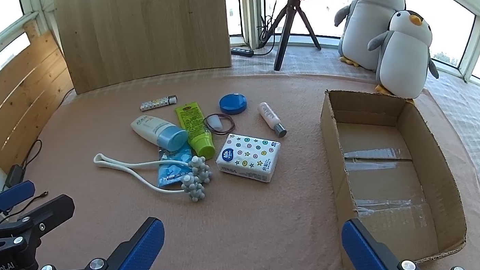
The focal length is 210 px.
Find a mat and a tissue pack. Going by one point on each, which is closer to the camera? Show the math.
Mat: pixel (251, 263), depth ≈ 22.0 cm
Tissue pack: pixel (250, 157), depth ≈ 27.7 cm
Comparison: 22.0 < 27.7
Closer: mat
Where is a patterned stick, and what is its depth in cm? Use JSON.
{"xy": [158, 103], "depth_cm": 39.9}
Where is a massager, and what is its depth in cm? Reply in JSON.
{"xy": [193, 186], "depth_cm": 25.4}
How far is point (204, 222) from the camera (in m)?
0.254
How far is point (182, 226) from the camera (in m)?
0.251
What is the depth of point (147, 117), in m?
0.357
